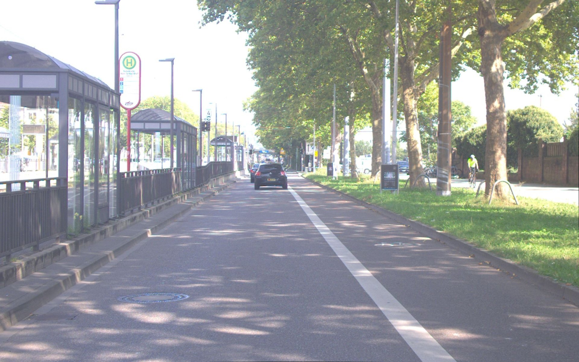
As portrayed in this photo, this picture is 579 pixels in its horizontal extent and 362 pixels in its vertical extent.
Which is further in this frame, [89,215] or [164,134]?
[164,134]

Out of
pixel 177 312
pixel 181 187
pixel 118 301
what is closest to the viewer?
pixel 177 312

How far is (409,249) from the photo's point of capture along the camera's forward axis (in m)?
17.1

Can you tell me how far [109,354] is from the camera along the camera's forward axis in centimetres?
827

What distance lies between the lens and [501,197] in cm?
2901

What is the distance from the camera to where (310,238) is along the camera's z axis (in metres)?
19.6

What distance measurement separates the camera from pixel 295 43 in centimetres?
4695

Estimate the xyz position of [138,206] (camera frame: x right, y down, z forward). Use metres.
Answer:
(-3.27, 0.63, 22.71)

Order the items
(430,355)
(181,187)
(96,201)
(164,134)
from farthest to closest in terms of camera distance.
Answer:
(164,134), (181,187), (96,201), (430,355)

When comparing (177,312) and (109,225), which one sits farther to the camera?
(109,225)

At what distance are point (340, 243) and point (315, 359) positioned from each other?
33.8 ft

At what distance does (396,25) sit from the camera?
40351mm

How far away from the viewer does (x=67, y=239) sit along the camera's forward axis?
49.5ft

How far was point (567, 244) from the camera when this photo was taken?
653 inches

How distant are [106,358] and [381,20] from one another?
39.2 m

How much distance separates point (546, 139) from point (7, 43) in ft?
155

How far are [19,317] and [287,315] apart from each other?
2.57 metres

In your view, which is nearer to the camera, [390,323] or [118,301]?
[390,323]

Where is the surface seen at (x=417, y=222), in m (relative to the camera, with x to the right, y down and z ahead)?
(2.87, 1.00, 22.88)

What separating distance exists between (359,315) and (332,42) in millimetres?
38891

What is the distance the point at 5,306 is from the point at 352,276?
16.1 ft

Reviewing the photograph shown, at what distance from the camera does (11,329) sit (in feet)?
30.9

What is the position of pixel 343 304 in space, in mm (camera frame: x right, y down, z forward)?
(587, 1327, 10830)
